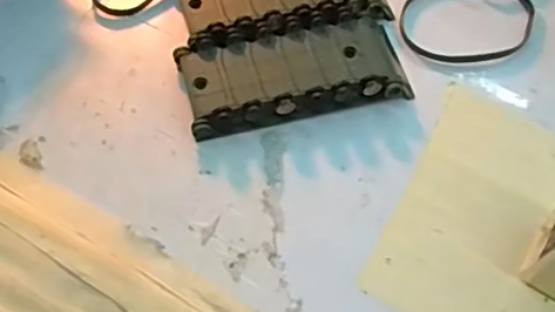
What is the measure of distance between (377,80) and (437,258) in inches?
3.03

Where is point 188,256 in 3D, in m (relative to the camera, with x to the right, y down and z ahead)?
(-0.033, 0.038, 0.251)

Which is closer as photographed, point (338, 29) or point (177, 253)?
point (177, 253)

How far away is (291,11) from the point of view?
0.294m

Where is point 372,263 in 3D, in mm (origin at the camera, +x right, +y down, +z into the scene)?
(36, 41, 253)

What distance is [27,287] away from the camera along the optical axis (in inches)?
9.19

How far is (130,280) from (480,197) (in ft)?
0.461

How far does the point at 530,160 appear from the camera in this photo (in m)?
0.282

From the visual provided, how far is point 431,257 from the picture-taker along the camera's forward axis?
255 millimetres

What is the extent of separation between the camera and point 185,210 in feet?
0.853

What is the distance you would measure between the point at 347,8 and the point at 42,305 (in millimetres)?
174

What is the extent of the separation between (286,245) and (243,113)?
5.6cm

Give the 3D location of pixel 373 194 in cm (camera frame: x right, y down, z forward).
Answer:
(3.9, 1.5, 26.8)

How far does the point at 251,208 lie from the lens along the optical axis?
0.862ft

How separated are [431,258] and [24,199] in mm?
157

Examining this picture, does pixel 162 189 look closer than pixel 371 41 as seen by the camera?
Yes

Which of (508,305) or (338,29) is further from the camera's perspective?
(338,29)

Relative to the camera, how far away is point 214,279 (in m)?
0.247

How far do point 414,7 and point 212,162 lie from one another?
0.412 ft

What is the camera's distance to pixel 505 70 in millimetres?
305

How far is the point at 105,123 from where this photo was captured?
0.912ft
